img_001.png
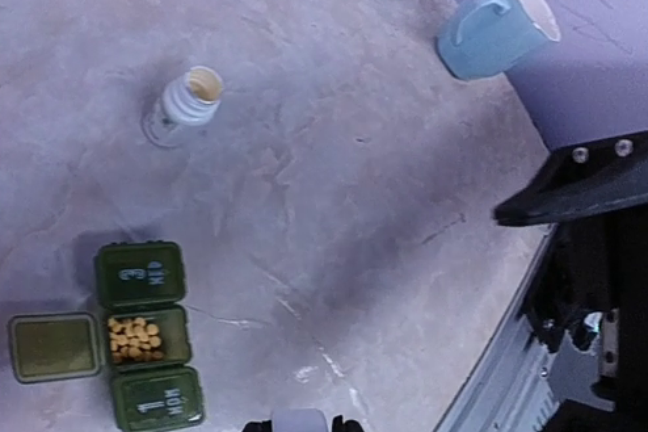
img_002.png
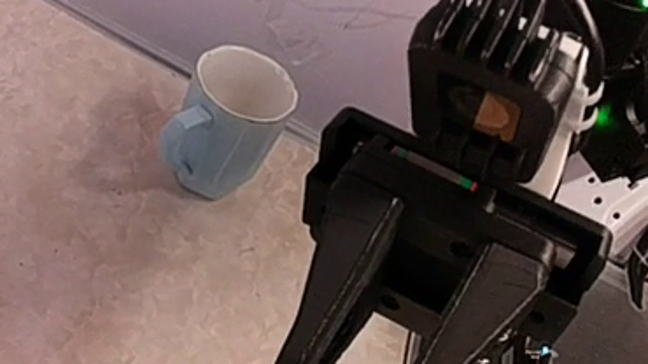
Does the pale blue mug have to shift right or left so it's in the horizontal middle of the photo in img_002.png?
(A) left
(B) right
B
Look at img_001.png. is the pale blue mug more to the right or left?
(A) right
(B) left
A
